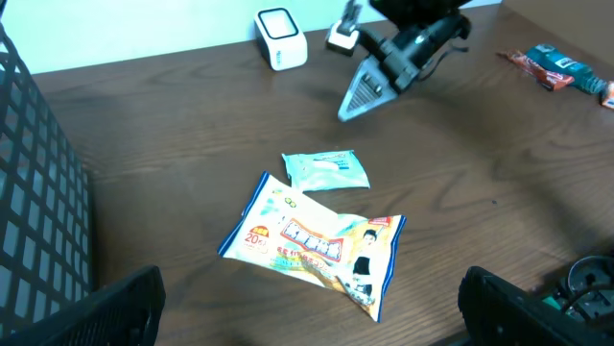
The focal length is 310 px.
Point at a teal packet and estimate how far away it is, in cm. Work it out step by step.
Location: (322, 171)
Endpoints: (287, 173), (362, 168)
Span in pixels = √((362 - 287)² + (173 - 168)²) = 75 px
Physical span ≈ 12.7 cm
Distance = focal length · physical span / span in pixels = 310 · 12.7 / 75 = 52.5 cm
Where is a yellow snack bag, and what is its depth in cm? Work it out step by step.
Location: (329, 248)
Endpoints: (245, 208), (392, 269)
Span in pixels = √((392 - 245)² + (269 - 208)²) = 159 px
Physical span ≈ 21.9 cm
Distance = focal length · physical span / span in pixels = 310 · 21.9 / 159 = 42.7 cm
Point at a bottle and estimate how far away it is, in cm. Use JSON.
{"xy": [544, 54], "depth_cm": 76.9}
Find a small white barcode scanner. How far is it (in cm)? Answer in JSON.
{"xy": [280, 37], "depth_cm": 65.0}
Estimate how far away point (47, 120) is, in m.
0.336
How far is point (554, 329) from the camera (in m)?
0.060
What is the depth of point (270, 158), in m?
0.526
